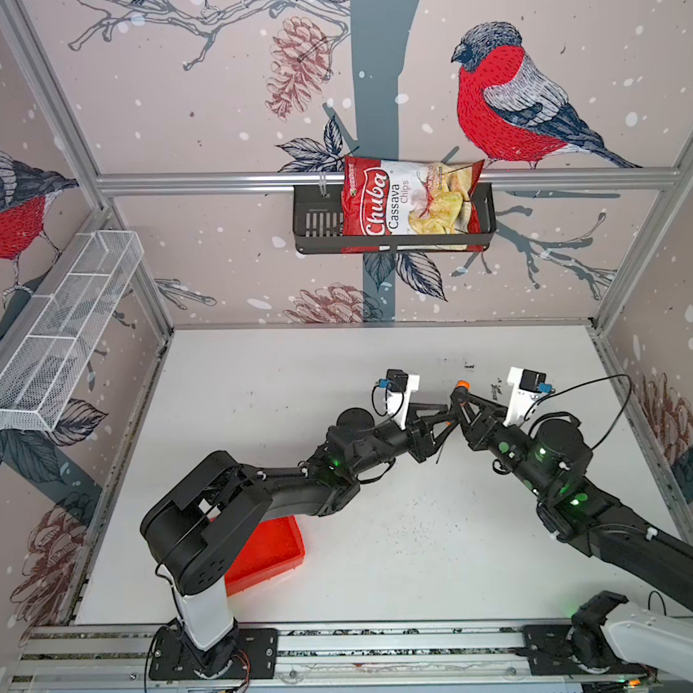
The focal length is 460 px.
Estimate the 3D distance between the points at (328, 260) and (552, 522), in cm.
77.6
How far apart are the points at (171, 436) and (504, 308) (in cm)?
90.6
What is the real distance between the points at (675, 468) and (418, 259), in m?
0.742
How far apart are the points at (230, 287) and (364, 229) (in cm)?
44.6
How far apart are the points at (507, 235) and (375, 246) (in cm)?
36.2
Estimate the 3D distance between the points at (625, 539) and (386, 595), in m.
0.431
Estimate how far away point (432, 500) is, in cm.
91.8
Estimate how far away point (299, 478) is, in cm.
61.3
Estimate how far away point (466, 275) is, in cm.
117.0
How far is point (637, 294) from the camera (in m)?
1.154
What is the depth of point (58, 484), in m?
0.866
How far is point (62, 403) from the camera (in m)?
0.699
